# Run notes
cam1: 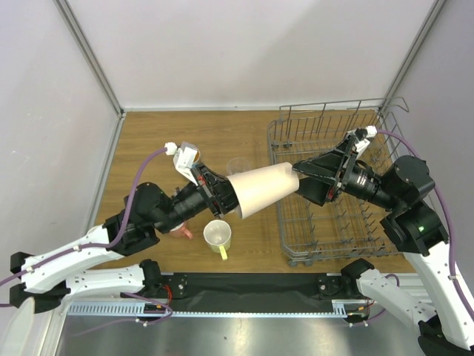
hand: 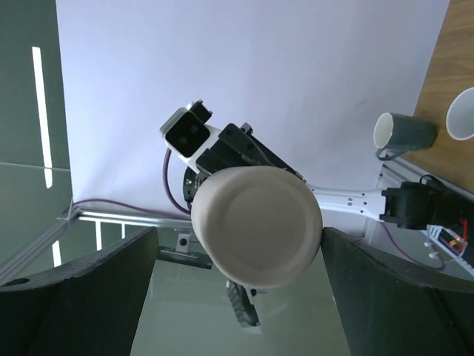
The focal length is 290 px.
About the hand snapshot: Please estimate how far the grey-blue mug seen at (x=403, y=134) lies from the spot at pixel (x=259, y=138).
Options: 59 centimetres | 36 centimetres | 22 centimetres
36 centimetres
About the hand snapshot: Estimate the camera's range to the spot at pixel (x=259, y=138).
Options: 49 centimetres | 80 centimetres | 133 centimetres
80 centimetres
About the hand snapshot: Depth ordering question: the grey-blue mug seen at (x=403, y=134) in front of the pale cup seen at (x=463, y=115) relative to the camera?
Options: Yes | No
No
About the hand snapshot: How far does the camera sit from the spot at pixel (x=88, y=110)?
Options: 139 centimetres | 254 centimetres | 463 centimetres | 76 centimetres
76 centimetres
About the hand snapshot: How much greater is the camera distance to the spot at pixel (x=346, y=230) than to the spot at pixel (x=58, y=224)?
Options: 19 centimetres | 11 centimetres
19 centimetres
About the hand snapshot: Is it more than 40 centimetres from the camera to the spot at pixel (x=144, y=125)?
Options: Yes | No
Yes
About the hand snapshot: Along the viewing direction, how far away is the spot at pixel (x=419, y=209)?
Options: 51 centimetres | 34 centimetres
51 centimetres
